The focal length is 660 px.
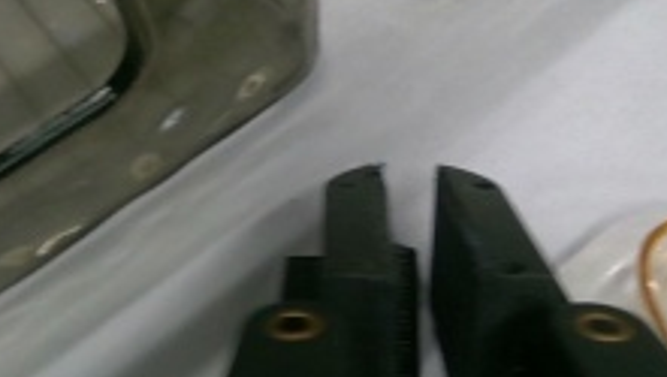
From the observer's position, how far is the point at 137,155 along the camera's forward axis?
0.105 meters

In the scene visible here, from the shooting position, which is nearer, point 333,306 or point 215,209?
point 333,306

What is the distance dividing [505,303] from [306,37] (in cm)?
6.1

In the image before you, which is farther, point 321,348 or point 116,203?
point 116,203

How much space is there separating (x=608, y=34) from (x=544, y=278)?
0.080 m

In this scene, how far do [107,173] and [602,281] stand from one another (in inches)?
3.36

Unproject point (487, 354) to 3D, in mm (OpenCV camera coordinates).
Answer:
(18, 19, 75)

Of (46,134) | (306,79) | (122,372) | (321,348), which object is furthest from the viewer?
(306,79)

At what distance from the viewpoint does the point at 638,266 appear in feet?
0.378

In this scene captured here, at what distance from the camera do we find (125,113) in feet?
0.308

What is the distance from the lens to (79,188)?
0.102m

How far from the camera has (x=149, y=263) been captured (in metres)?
0.114

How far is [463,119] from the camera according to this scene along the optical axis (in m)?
0.125

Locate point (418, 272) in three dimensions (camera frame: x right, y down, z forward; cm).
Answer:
(1.3, 1.3, 9.7)

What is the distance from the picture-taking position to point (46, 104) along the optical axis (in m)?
0.122

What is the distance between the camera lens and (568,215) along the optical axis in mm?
118

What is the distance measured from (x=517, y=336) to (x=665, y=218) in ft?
0.201

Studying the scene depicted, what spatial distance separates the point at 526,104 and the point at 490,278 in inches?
2.49

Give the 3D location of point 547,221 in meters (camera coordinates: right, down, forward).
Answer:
(0.039, 0.006, 0.118)

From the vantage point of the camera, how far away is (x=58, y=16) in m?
0.129

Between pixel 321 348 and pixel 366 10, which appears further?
pixel 366 10

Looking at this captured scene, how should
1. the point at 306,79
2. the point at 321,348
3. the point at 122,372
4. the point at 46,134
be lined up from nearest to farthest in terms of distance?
the point at 321,348 < the point at 46,134 < the point at 122,372 < the point at 306,79
